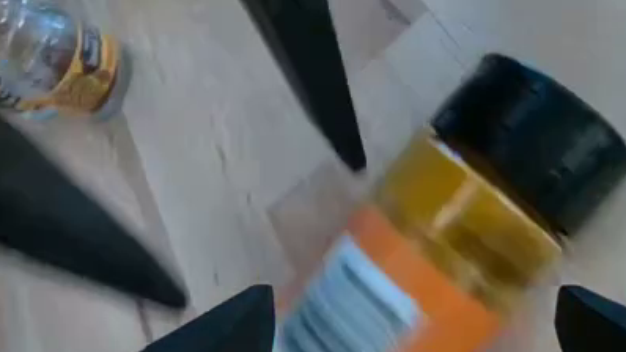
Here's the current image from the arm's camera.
In this image, which is closer: the point at (x=276, y=96) or the point at (x=382, y=194)? the point at (x=382, y=194)
Find the depth of the point at (x=301, y=146). I need it in centimetres. 18.5 centimeters
From where the camera sits, does the point at (x=384, y=250) lie nearer than the point at (x=445, y=10)? Return a boolean. true
What is the distance between the point at (x=445, y=10) and the point at (x=274, y=285), measured point to point, in centimetres? 10.8 centimeters
the camera and the point at (x=274, y=285) less than 29 centimeters apart? Return a boolean. true
